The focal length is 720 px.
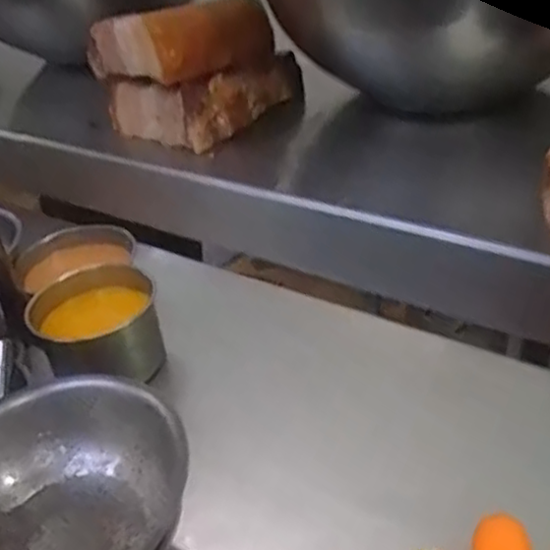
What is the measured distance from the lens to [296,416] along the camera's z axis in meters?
0.79

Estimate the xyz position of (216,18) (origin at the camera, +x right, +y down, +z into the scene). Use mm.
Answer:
(-23, -103, 290)

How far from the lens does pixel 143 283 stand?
956 mm

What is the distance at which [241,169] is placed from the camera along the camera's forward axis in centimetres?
31.5

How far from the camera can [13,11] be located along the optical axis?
0.39m

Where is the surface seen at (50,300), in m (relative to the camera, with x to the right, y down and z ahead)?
(-0.283, 0.032, 0.920)

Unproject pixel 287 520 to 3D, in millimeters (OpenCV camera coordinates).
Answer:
(13, 245, 717)

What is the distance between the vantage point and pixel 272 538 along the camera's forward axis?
70.4 cm

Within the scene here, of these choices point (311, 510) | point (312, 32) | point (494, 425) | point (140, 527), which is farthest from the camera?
point (494, 425)

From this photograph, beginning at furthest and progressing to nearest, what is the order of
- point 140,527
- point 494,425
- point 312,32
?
point 494,425, point 140,527, point 312,32

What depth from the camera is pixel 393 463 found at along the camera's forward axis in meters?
0.76

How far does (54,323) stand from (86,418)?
0.809 ft

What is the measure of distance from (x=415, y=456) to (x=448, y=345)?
14.4 centimetres

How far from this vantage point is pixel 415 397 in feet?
2.66

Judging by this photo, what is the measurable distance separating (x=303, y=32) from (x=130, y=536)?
503mm

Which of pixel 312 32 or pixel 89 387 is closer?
pixel 312 32

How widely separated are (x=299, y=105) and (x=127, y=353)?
0.61m

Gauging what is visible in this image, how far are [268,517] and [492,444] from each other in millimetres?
262

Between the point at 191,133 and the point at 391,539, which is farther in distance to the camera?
the point at 391,539

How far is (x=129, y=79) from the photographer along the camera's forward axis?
0.30m

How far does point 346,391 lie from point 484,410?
16.0 centimetres

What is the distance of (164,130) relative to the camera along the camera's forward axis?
11.85 inches

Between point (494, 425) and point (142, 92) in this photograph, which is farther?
point (494, 425)
